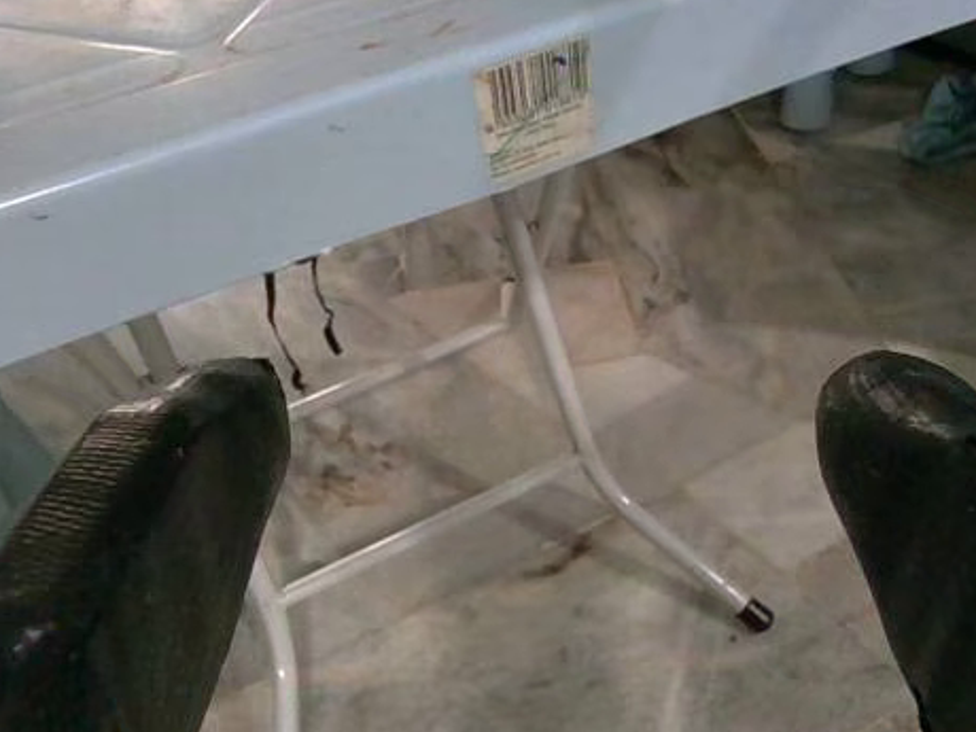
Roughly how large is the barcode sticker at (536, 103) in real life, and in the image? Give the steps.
Actual span ≈ 3.0 cm
Opposite edges: (523, 56), (555, 168)
Span in the image = √((555 − 523)² + (168 − 56)²) = 116 px
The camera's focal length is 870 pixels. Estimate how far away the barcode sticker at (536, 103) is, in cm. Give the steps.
Depth = focal length × actual span ÷ span in the image = 870 × 3.0 ÷ 116 = 22.5 cm
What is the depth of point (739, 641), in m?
0.90
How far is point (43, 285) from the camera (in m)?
0.20
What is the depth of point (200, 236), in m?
0.20
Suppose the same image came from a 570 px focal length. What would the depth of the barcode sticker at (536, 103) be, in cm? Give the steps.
Depth = focal length × actual span ÷ span in the image = 570 × 3.0 ÷ 116 = 14.7 cm
